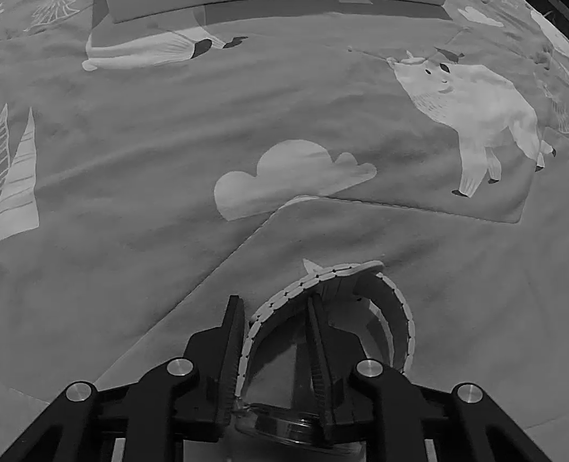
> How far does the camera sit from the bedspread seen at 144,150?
The camera is 149 mm from the bedspread seen at 144,150.
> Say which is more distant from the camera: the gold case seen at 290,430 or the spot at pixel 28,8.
Looks like the spot at pixel 28,8.
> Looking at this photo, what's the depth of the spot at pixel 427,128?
Estimated at 184 mm.
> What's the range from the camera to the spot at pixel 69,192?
Roughly 135 mm.
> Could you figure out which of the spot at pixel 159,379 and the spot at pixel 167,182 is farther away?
The spot at pixel 167,182 is further.
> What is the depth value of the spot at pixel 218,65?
Close to 178 mm.
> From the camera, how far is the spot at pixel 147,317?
About 122 mm from the camera.
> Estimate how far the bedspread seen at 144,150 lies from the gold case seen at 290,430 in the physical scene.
Around 136 mm.
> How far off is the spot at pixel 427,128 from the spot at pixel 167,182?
152 mm or so.
